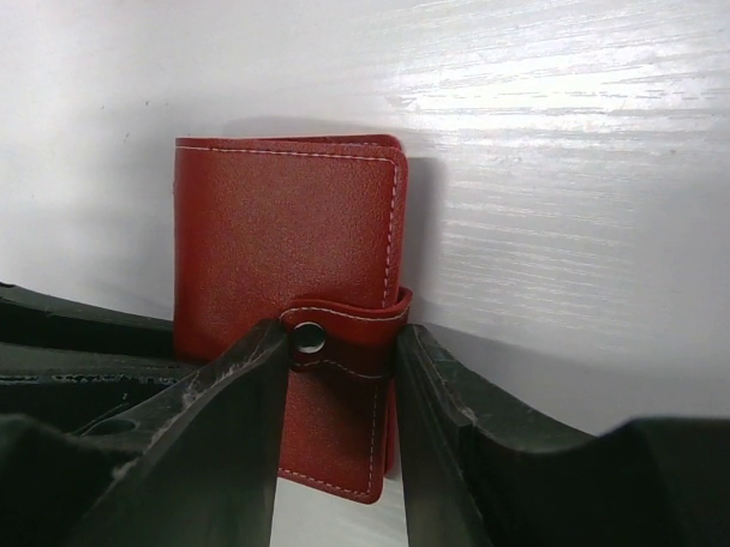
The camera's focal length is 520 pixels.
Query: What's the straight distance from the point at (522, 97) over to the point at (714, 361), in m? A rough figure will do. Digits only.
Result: 0.08
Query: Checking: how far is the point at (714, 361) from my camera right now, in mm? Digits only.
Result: 117
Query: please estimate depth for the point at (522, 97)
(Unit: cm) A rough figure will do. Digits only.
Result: 13
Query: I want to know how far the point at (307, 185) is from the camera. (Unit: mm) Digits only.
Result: 140
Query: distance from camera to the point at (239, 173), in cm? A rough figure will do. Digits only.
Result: 15
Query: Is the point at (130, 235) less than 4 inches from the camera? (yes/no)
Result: no
